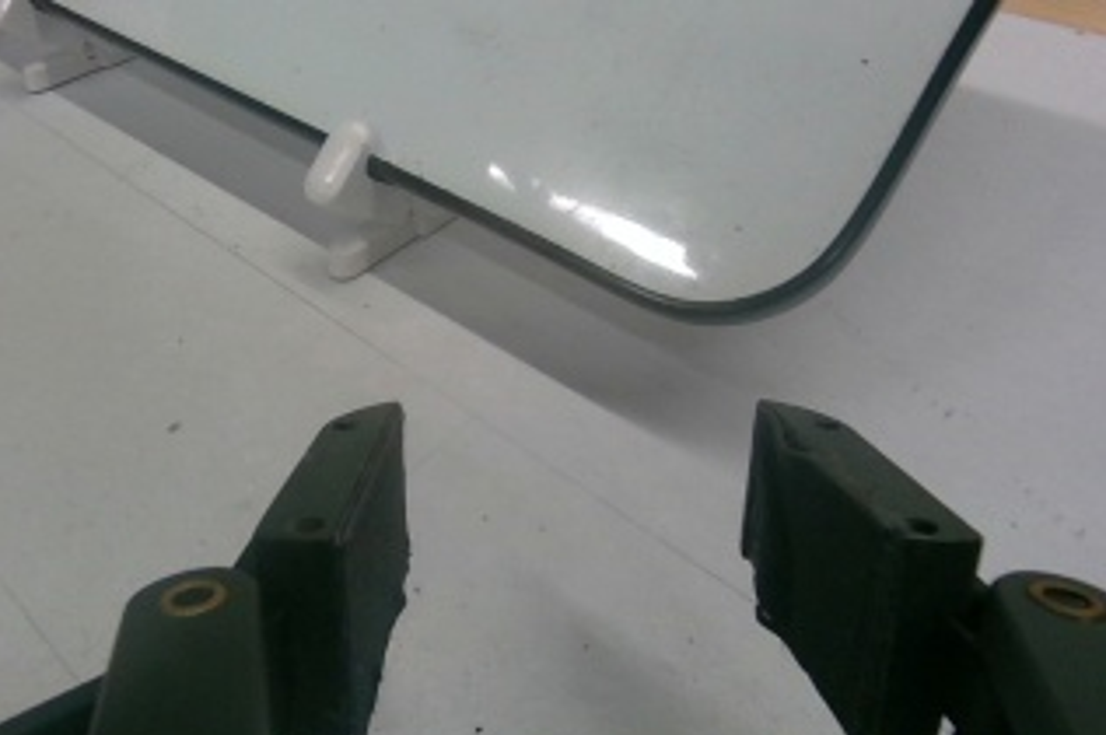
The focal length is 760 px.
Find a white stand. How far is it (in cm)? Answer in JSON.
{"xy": [393, 218], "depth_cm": 20.4}
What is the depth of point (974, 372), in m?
0.182
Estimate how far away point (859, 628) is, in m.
0.075
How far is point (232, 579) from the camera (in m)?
0.068
